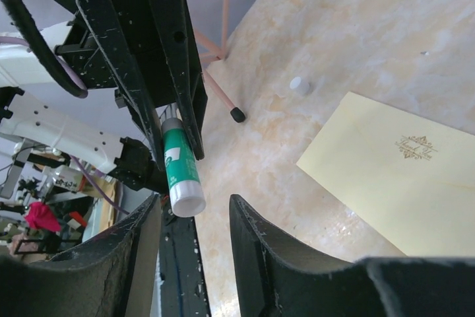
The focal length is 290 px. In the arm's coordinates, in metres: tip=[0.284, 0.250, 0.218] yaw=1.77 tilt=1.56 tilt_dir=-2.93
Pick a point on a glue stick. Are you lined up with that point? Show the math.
Glue stick: at (185, 186)
Going straight down, the gripper lands at: (378, 275)
Offset right in the picture ≈ -0.007 m
Offset up in the picture ≈ 0.012 m
Picture right, in the arm's axes = (cos(yaw), sin(yaw)) = (cos(1.77), sin(1.77)) = (-0.198, 0.980)
Picture up, in the arm's axes = (-sin(yaw), cos(yaw)) = (-0.980, -0.198)
Move = offset right · picture right + offset up · picture up = -0.007 · (-0.198, 0.980) + 0.012 · (-0.980, -0.198) = (-0.010, -0.009) m
Goal = tip + move = (0.284, 0.250) + (-0.010, -0.009) = (0.274, 0.241) m
Distance to move = √((-0.010)² + (-0.009)²) = 0.013 m
Lined up (within 0.02 m)? 0.013 < 0.02, so yes
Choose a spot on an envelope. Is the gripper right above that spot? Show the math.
Envelope: at (394, 162)
Going straight down, the gripper lands at: (378, 275)
Offset right in the picture ≈ 0.054 m
Offset up in the picture ≈ 0.092 m
Picture right, in the arm's axes = (cos(yaw), sin(yaw)) = (cos(1.77), sin(1.77)) = (-0.198, 0.980)
Picture up, in the arm's axes = (-sin(yaw), cos(yaw)) = (-0.980, -0.198)
Move = offset right · picture right + offset up · picture up = 0.054 · (-0.198, 0.980) + 0.092 · (-0.980, -0.198) = (-0.101, 0.035) m
Goal = tip + move = (0.284, 0.250) + (-0.101, 0.035) = (0.183, 0.285) m
Distance to move = √((-0.101)² + 0.035²) = 0.107 m
Lined up (within 0.02 m)? 0.107 ≥ 0.02, so no
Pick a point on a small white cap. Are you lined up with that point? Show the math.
Small white cap: at (299, 85)
Going straight down, the gripper lands at: (378, 275)
Offset right in the picture ≈ -0.001 m
Offset up in the picture ≈ 0.254 m
Picture right, in the arm's axes = (cos(yaw), sin(yaw)) = (cos(1.77), sin(1.77)) = (-0.198, 0.980)
Picture up, in the arm's axes = (-sin(yaw), cos(yaw)) = (-0.980, -0.198)
Move = offset right · picture right + offset up · picture up = -0.001 · (-0.198, 0.980) + 0.254 · (-0.980, -0.198) = (-0.249, -0.051) m
Goal = tip + move = (0.284, 0.250) + (-0.249, -0.051) = (0.035, 0.199) m
Distance to move = √((-0.249)² + (-0.051)²) = 0.254 m
Lined up (within 0.02 m)? 0.254 ≥ 0.02, so no
